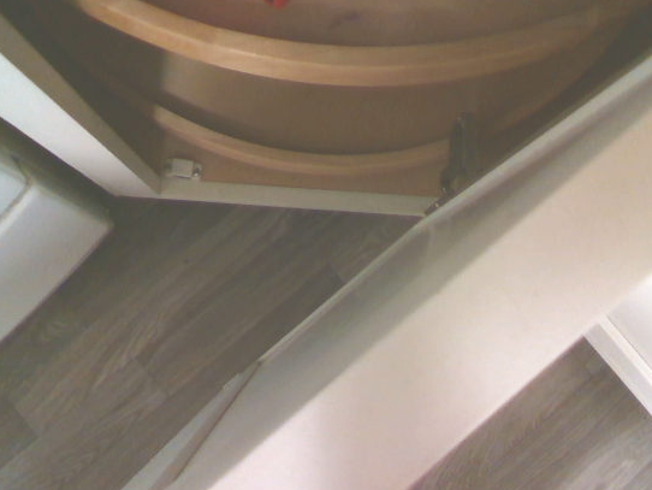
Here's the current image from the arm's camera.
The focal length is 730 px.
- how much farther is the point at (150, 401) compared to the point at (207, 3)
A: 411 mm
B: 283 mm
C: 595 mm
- A
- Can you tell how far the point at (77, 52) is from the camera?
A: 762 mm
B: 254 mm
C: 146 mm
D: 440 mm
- A
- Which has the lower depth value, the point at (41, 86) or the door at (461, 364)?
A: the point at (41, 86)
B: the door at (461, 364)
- B
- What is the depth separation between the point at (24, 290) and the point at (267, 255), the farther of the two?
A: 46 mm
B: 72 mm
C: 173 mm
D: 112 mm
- C
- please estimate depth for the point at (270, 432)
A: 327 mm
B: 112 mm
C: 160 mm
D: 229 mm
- B
